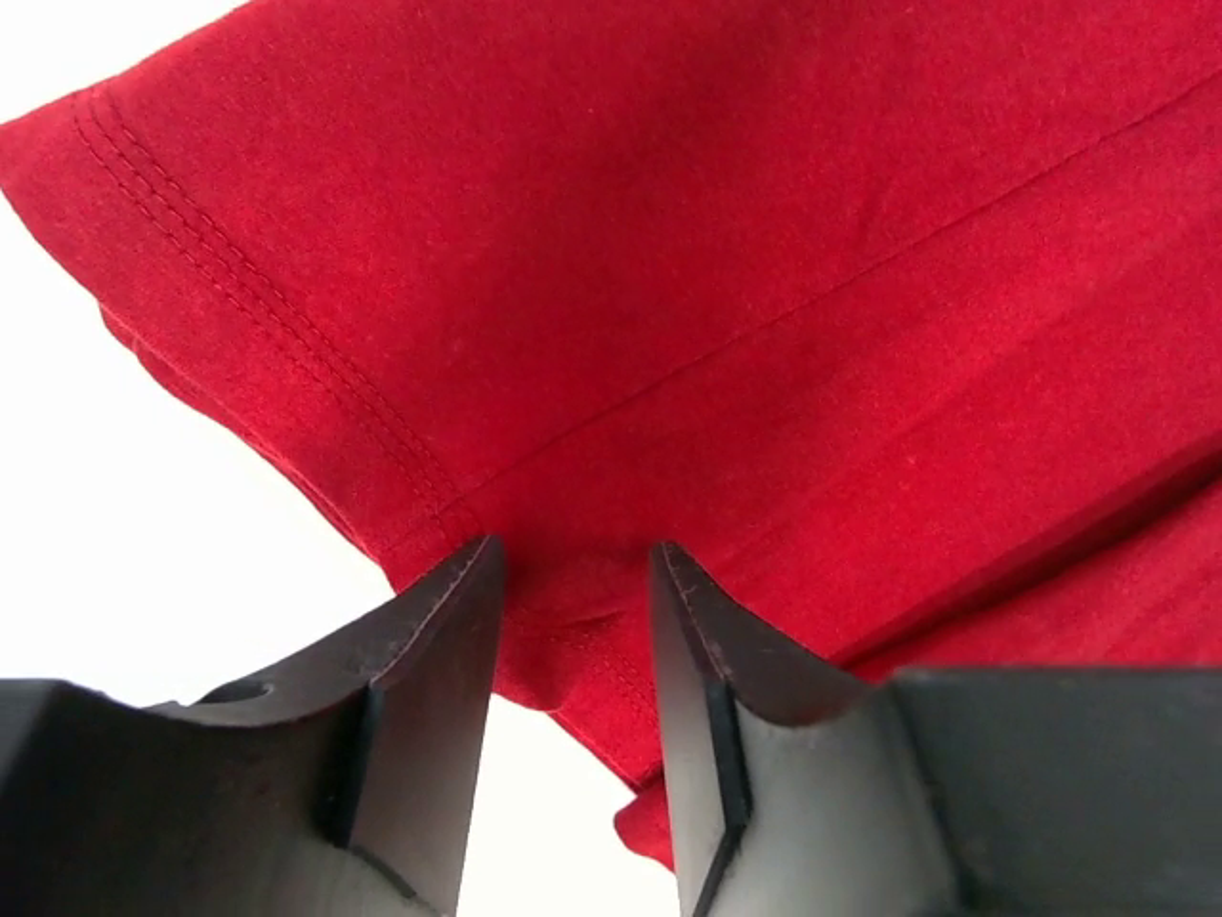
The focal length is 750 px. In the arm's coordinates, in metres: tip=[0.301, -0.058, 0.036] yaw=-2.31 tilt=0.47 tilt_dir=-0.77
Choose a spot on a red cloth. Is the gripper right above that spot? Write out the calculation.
Red cloth: at (829, 295)
Where the gripper would land: (576, 537)
Gap right in the picture ≈ 0.048 m
Gap up in the picture ≈ 0.049 m
Picture right, in the arm's axes = (cos(yaw), sin(yaw)) = (cos(-2.31), sin(-2.31)) = (-0.674, -0.739)
Picture up, in the arm's axes = (-sin(yaw), cos(yaw)) = (0.739, -0.674)
Move = gap right * picture right + gap up * picture up = 0.048 * (-0.674, -0.739) + 0.049 * (0.739, -0.674) = (0.004, -0.068) m
Target = tip + move = (0.301, -0.058) + (0.004, -0.068) = (0.305, -0.126) m
Distance to move = sqrt(0.004^2 + (-0.068)^2) = 0.068 m
Lined up (within 0.02 m)? 0.068 >= 0.02, so no
